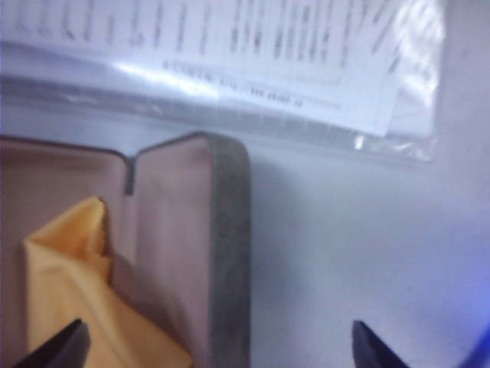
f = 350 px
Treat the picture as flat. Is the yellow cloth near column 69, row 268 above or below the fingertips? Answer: above
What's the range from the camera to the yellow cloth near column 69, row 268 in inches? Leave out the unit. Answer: 6
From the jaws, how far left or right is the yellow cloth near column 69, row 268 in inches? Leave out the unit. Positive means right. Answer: -3
